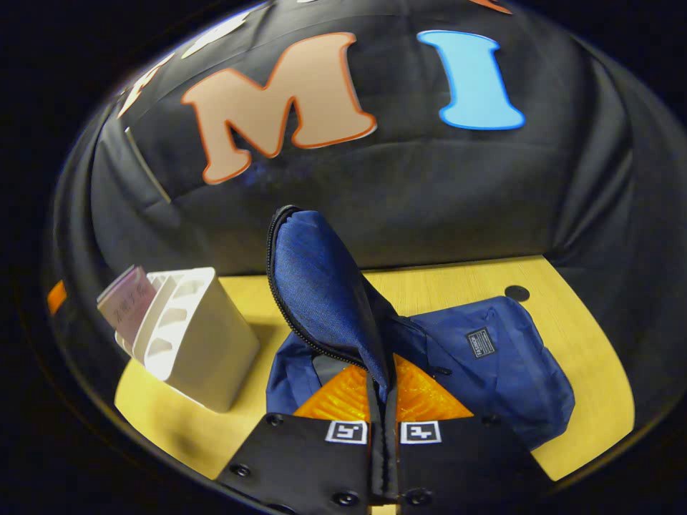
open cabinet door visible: No.
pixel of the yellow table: (572,315)
